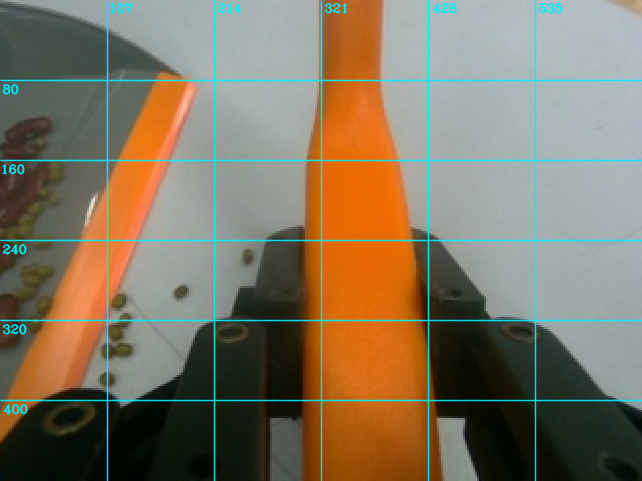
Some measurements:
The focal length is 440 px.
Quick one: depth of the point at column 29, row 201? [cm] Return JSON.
{"estimate_cm": 16.1}
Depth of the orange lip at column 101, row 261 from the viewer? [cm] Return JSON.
{"estimate_cm": 15.2}
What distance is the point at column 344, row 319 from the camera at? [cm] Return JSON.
{"estimate_cm": 8.0}
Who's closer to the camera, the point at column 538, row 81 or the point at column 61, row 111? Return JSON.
{"estimate": "point at column 61, row 111"}
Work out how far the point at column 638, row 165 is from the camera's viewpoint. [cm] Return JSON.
{"estimate_cm": 19.6}
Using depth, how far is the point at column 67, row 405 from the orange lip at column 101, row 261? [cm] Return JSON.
{"estimate_cm": 10.4}
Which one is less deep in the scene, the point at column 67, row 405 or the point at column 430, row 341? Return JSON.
{"estimate": "point at column 67, row 405"}
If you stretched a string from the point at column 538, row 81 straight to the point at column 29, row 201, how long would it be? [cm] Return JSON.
{"estimate_cm": 23.5}
